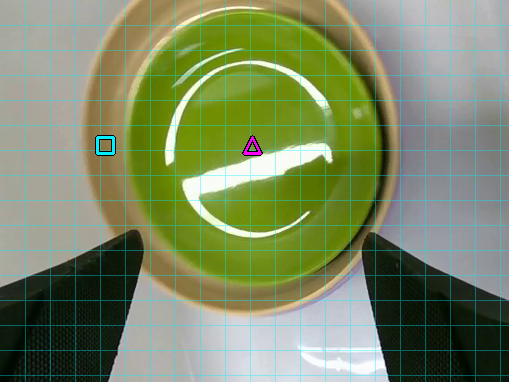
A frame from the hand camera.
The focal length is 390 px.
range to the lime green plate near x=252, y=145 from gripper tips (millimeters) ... 83
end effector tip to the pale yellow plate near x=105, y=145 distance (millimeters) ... 152
